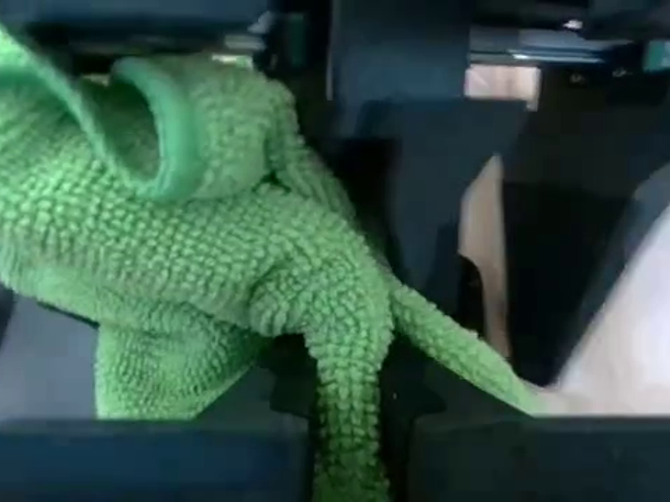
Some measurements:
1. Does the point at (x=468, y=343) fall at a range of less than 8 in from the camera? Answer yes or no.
yes
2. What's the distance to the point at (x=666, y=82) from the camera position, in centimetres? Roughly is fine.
Maybe 11 cm.
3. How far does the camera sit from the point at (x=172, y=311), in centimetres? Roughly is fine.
It's 9 cm away.
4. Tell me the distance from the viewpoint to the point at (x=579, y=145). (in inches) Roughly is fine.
The camera is 5 in from the point at (x=579, y=145).
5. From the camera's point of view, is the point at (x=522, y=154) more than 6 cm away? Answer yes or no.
yes
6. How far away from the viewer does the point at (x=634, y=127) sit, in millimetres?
112 mm.
